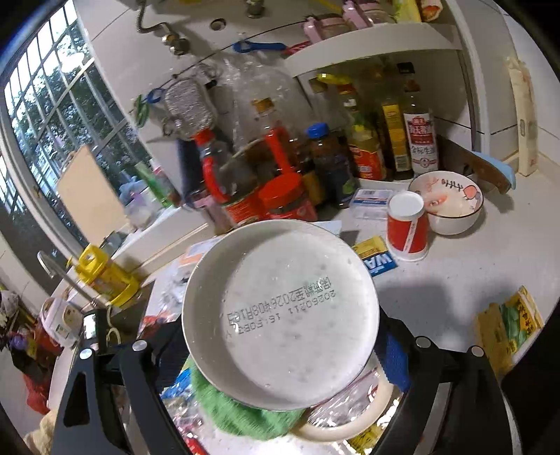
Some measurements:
the green fluffy cloth at pixel <245, 413>–the white round paper cup at pixel <280, 315> distance (cm)	18.3
camera depth of point <151, 137> (cm)	39.9
straight-line distance point <151, 137> to point <409, 132> (cm)	55.9
the white round paper cup at pixel <280, 315> depth (cm)	8.3
range to the green fluffy cloth at pixel <245, 413> (cm)	17.5
